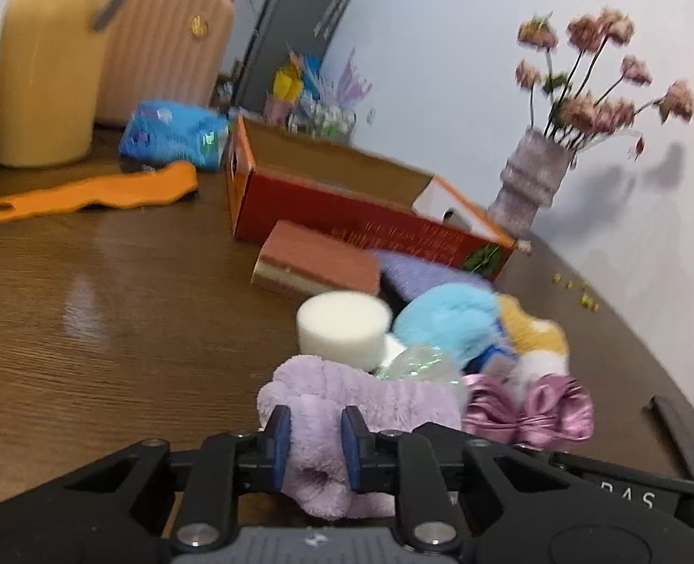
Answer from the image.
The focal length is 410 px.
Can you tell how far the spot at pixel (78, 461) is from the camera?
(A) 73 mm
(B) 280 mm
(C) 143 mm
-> (C)
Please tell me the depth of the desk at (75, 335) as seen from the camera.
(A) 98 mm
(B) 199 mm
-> (B)
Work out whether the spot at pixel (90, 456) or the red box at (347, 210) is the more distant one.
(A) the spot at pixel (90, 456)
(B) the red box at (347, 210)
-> (B)
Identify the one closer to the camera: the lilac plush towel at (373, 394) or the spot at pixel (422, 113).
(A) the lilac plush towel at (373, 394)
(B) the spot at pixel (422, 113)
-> (A)
